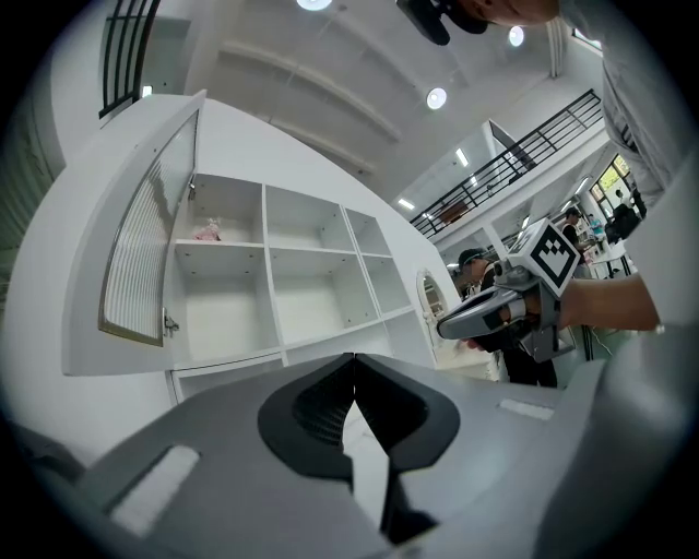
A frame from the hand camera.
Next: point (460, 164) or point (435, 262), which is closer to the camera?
point (435, 262)
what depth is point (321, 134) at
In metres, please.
3.39
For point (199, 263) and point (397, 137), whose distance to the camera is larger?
point (397, 137)
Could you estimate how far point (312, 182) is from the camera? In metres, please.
1.17
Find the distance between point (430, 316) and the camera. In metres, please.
1.35
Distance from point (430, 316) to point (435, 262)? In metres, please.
1.08
